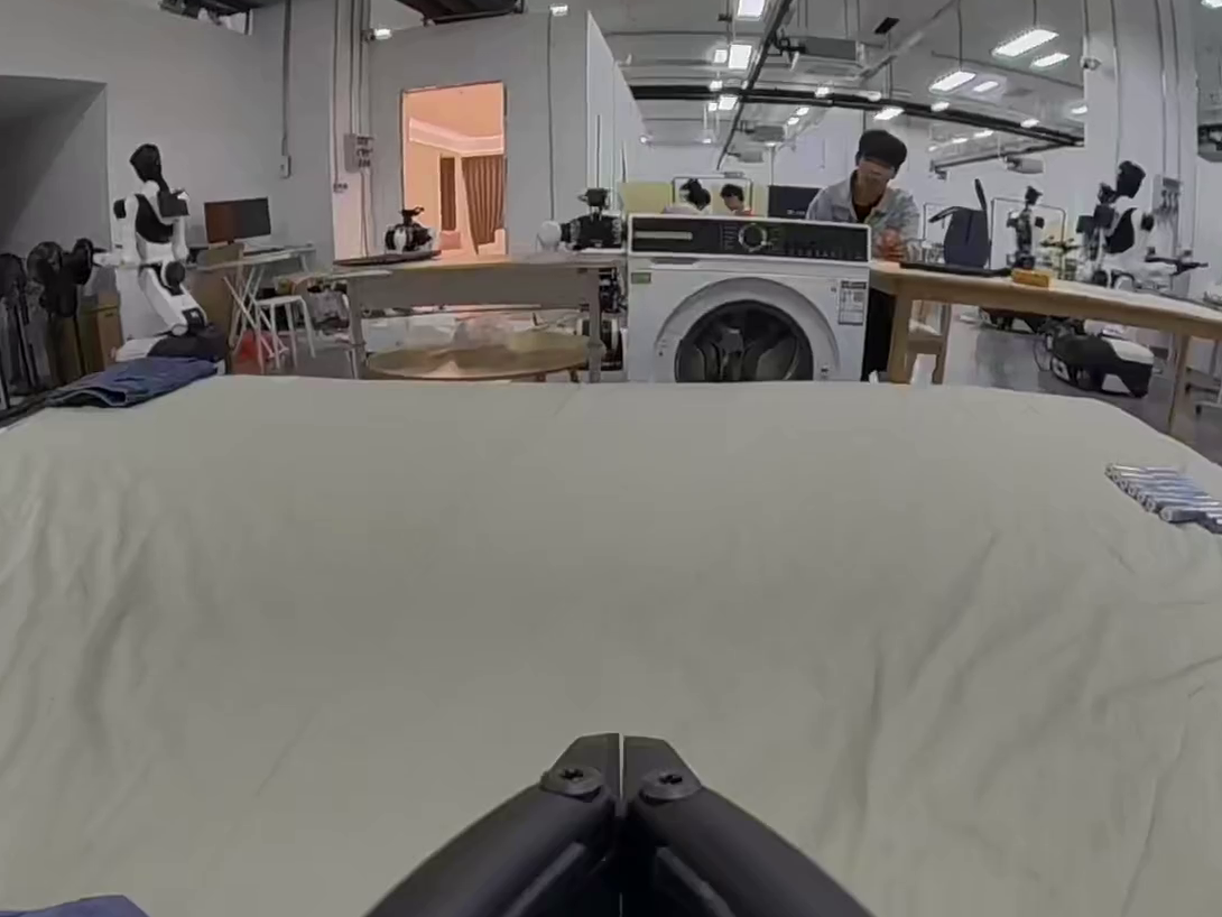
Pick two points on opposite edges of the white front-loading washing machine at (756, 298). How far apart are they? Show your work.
Real span ≈ 57.8 cm
Endpoints: (628, 298), (867, 298)
Span in the image = 867 − 628 = 239 px
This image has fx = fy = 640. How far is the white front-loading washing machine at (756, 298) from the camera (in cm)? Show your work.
Depth = focal length × real span ÷ span in the image = 640 × 57.8 ÷ 239 = 154.8 cm
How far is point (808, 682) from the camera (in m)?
0.359
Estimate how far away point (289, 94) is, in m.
5.005
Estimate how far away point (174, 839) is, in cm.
22.9
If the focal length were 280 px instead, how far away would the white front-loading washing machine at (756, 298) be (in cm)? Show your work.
Depth = focal length × real span ÷ span in the image = 280 × 57.8 ÷ 239 = 67.7 cm
